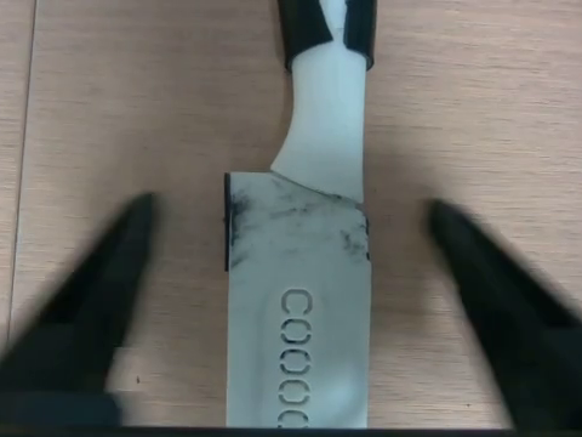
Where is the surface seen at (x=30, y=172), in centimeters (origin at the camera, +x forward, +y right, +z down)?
(14.4, -9.8, -1.7)

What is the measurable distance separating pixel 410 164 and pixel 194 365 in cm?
11.3

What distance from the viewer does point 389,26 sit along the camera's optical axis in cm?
15.9

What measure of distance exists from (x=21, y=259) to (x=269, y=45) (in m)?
0.126

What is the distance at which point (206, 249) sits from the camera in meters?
0.150

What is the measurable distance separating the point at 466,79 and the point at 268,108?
3.09 inches

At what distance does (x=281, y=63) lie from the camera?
0.157m

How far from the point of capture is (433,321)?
0.156 m

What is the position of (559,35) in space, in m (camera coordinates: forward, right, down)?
(0.165, 0.107, -0.073)

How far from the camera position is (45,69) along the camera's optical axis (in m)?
0.150

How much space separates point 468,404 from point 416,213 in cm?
7.4

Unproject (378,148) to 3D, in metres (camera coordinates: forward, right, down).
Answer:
(0.157, 0.034, -0.027)

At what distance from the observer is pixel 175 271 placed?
148mm

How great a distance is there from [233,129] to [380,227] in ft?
0.226

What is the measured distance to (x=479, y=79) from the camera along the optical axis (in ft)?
0.527

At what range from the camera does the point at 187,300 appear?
0.148 metres

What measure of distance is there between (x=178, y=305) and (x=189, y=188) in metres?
0.044

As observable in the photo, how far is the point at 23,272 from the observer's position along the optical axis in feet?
0.465
